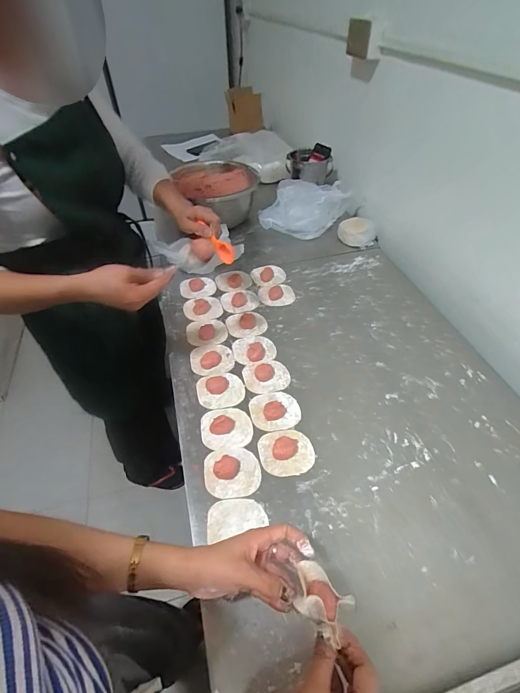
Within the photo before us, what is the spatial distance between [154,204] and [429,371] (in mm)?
699

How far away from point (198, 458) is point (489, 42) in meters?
1.167

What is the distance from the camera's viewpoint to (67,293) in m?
0.535

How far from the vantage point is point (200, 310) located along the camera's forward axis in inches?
31.50

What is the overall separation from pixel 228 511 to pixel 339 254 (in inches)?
27.95

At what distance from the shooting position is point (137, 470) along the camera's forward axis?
1251 millimetres

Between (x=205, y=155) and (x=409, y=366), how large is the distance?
115.7cm

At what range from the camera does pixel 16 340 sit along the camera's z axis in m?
1.517

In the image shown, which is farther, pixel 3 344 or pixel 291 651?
pixel 3 344

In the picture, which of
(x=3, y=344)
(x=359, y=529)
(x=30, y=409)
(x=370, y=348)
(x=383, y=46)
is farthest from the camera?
(x=30, y=409)

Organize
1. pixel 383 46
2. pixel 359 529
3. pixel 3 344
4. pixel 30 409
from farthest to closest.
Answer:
1. pixel 30 409
2. pixel 3 344
3. pixel 383 46
4. pixel 359 529

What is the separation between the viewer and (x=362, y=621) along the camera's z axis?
430mm

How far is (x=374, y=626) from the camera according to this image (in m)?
0.427

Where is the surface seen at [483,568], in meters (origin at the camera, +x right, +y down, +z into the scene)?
(0.291, 0.290, 0.461)

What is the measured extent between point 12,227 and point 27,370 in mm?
1202

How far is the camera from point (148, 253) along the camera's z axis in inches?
35.02

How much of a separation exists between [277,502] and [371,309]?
0.484 metres

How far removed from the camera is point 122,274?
527 millimetres

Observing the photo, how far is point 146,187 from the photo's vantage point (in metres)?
0.770

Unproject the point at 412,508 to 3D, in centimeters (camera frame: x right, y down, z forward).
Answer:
(22.3, 23.7, 51.6)

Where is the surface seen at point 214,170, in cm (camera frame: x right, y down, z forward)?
(-14.0, -54.7, 110.0)

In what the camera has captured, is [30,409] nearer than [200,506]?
No
